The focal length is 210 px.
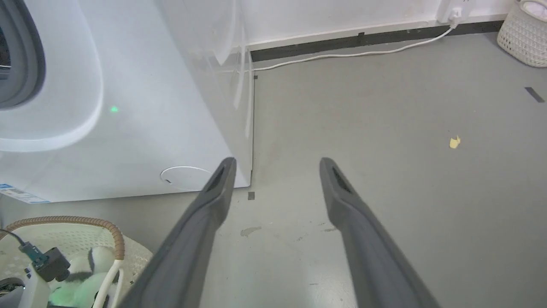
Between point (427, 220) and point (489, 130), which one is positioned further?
point (489, 130)

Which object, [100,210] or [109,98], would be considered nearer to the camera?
[109,98]

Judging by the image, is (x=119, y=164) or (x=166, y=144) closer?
(x=166, y=144)

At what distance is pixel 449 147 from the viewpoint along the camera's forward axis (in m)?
0.494

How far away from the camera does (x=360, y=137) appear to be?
54.4cm

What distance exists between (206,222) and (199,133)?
259 mm

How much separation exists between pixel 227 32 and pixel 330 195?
0.437 meters

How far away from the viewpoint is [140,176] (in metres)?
0.415

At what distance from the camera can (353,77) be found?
2.203 ft

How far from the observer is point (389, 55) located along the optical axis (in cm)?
70.3

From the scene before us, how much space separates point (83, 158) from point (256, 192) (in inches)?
13.19

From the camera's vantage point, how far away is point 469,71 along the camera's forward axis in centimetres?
62.0

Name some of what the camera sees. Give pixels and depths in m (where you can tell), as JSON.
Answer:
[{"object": "basket", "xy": [85, 222], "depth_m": 0.335}, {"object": "white woven bin", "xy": [525, 34]}, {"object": "white cable", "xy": [342, 55]}]

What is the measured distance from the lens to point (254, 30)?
2.341 ft

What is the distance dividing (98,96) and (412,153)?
2.014 ft

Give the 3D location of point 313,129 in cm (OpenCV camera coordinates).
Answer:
(11.5, -6.0, 58.1)

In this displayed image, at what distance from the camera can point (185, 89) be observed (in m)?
0.247

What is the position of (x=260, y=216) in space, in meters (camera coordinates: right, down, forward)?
(-0.026, 0.146, 0.465)
